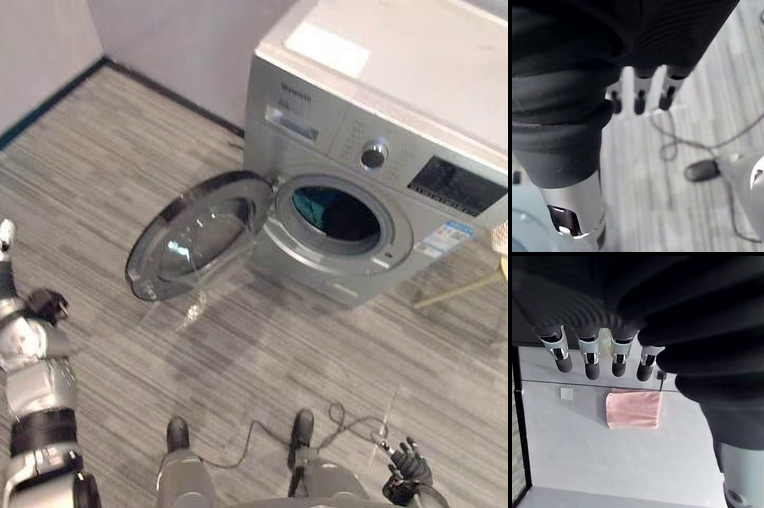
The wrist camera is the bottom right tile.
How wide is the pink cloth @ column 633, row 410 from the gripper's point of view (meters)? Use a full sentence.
Width-wise, the pink cloth @ column 633, row 410 comes in at 0.375 meters.
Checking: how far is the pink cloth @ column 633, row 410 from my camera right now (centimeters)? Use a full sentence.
From where the picture was taken, the pink cloth @ column 633, row 410 is about 118.9 centimeters away.
